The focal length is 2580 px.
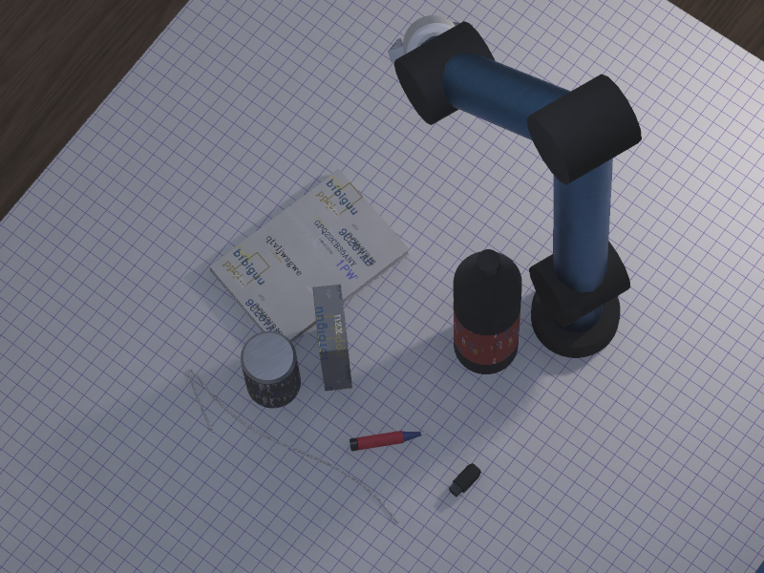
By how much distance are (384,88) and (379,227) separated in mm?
222

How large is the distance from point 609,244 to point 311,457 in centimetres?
49.4

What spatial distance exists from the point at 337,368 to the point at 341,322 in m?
0.081

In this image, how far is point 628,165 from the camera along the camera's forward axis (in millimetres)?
3603

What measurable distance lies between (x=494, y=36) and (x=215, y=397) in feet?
2.174

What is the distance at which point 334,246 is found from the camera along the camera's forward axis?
11.651 ft

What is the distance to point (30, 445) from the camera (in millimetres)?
3482

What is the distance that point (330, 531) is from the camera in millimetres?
3427

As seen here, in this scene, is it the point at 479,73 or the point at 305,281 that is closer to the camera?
the point at 479,73

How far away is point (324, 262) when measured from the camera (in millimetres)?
3544

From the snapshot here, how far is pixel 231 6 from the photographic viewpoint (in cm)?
370.9

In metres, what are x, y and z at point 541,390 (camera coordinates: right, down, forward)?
(0.215, 0.140, 3.489)

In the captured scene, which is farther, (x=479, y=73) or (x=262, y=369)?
(x=262, y=369)

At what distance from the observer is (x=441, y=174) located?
3.606 metres

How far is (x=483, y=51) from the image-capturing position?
10.343ft

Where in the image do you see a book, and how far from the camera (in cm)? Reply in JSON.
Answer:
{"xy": [308, 257], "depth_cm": 354.7}

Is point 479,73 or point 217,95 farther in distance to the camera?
point 217,95

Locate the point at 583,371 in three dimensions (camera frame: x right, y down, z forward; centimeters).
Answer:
(27.2, 11.4, 349.7)
